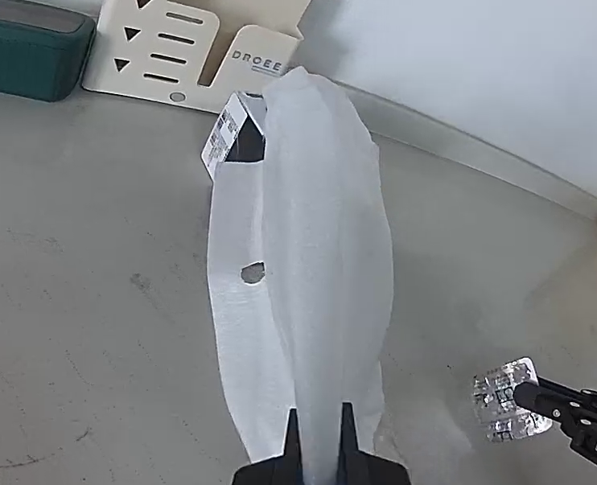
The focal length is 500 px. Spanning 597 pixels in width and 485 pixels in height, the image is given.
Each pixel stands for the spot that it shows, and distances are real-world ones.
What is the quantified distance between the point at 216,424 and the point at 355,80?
20.13 inches

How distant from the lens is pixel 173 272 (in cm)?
36.1

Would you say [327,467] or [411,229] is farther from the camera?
[411,229]

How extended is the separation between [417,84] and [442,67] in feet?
0.148

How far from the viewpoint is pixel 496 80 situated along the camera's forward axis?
2.313 ft

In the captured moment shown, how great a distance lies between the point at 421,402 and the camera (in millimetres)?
382

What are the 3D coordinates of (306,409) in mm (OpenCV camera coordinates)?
(2, 38, 110)

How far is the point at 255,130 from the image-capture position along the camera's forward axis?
0.397 meters

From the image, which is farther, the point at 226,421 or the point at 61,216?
the point at 61,216

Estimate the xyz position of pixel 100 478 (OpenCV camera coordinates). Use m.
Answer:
(-0.109, 0.124, 0.233)

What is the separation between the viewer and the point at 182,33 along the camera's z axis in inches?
17.81

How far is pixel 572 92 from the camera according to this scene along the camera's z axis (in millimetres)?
752

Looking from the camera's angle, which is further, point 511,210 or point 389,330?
point 511,210

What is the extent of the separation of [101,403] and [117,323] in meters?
0.059

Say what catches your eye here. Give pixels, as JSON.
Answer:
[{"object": "white foam sheet", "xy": [313, 275]}]

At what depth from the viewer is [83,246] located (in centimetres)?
33.9

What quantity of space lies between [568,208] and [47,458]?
107.5 centimetres

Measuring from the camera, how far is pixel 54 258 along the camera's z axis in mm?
320
